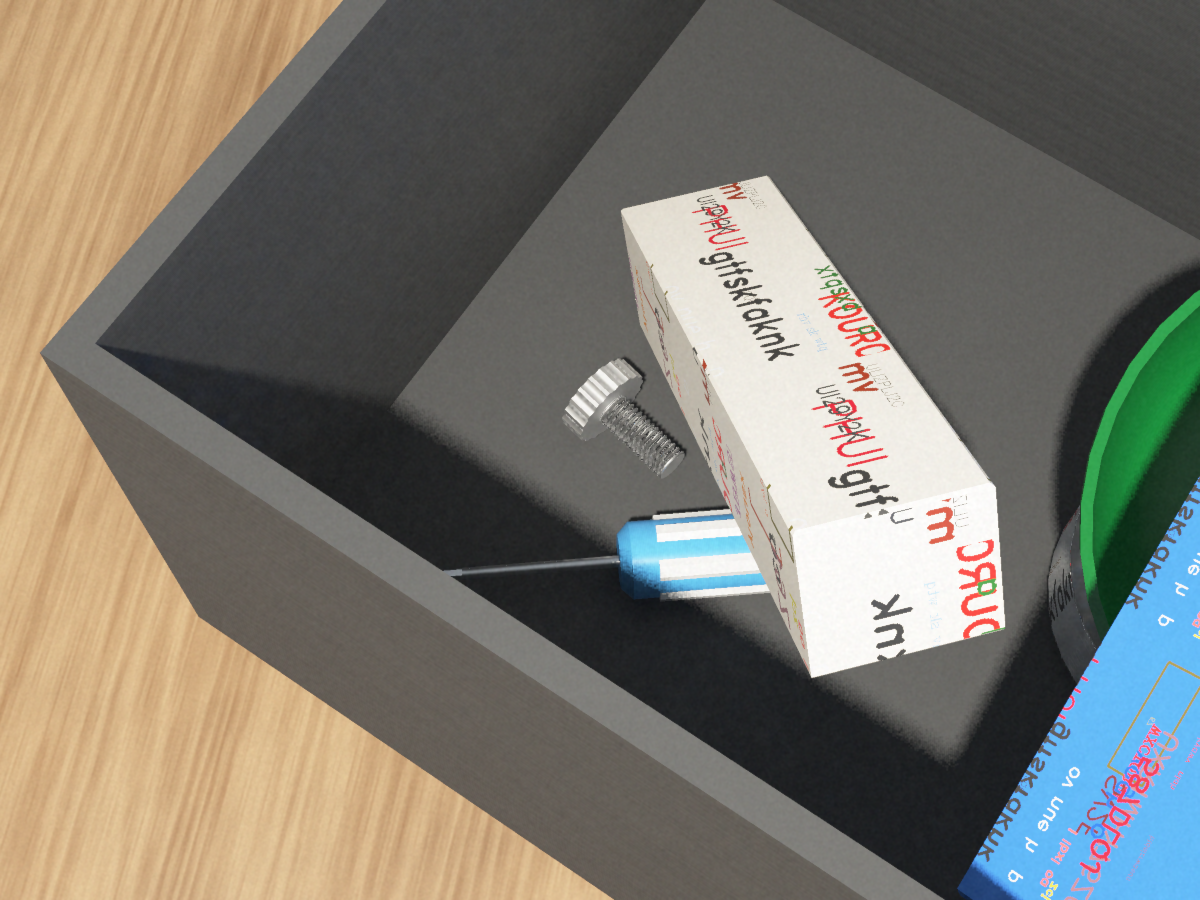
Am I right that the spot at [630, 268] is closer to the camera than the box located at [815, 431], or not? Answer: no
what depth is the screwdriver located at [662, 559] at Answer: 0.513 m
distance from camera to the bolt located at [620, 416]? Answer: 0.533 m
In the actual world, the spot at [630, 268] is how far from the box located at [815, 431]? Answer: 0.155 m
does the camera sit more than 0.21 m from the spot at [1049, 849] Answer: yes
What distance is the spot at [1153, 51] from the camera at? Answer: 0.518 m
